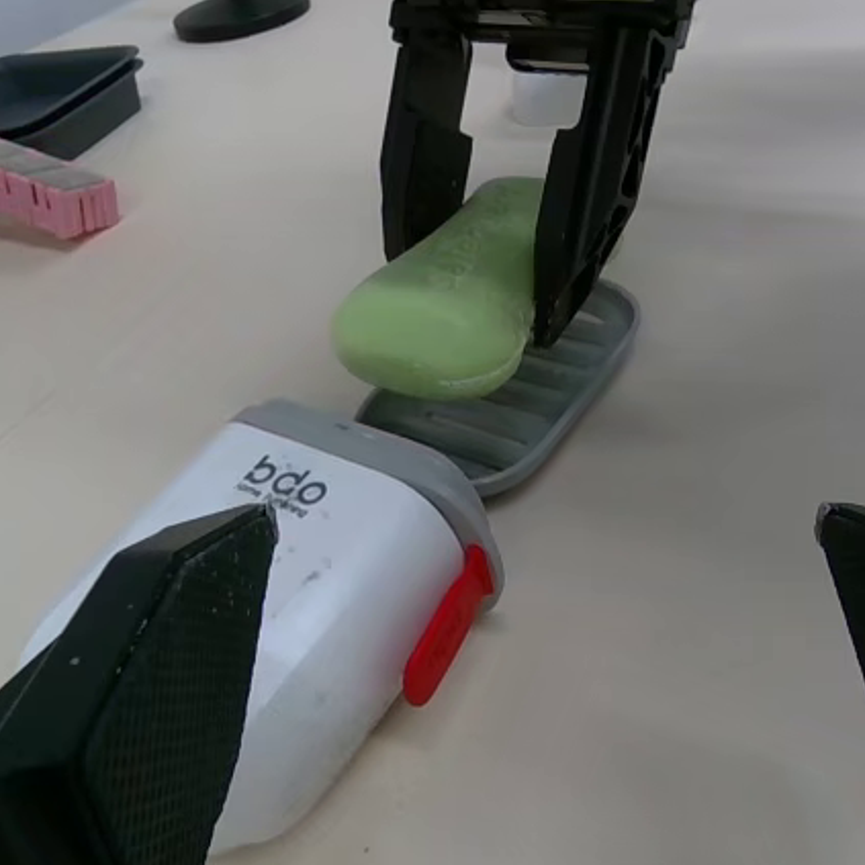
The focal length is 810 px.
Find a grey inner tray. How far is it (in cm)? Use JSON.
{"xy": [499, 436], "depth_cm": 21.1}
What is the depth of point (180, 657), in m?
0.072
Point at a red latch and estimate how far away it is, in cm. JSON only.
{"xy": [459, 610], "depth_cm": 15.5}
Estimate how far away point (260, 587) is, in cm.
9.7
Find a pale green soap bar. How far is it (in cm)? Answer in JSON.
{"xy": [434, 324], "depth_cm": 18.4}
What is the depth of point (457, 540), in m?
0.156
